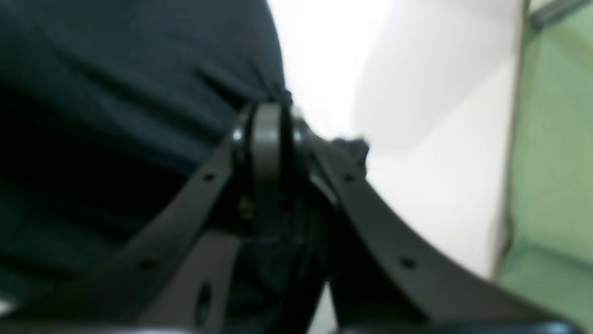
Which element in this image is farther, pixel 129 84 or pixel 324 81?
pixel 324 81

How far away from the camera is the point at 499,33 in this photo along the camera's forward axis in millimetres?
328

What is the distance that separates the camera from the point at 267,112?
0.342ft

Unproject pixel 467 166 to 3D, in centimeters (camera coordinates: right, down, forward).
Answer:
(14.2, -0.1, 27.3)

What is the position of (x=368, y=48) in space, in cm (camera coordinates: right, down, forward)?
(5.9, -9.7, 26.3)

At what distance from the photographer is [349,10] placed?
26.4cm

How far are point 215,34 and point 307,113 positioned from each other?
0.264 feet

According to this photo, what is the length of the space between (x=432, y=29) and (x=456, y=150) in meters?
0.115

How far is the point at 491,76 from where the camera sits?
12.14 inches

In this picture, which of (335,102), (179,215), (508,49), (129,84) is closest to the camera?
(179,215)

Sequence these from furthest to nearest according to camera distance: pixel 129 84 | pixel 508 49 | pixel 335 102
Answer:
pixel 508 49 → pixel 335 102 → pixel 129 84

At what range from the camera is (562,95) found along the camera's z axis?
0.336m

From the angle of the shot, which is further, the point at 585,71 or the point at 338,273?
the point at 585,71

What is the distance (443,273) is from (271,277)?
0.433ft

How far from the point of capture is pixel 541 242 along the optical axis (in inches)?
10.98

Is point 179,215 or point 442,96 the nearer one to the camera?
point 179,215

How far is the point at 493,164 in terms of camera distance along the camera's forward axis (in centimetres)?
28.4

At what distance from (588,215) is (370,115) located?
23.7cm

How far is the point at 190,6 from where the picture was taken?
19.5 cm

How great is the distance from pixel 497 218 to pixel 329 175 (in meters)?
0.246

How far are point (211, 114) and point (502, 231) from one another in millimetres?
248

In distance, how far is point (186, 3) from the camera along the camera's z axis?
19.5cm

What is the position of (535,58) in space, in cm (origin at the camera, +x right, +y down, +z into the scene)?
(24.4, -11.2, 33.5)
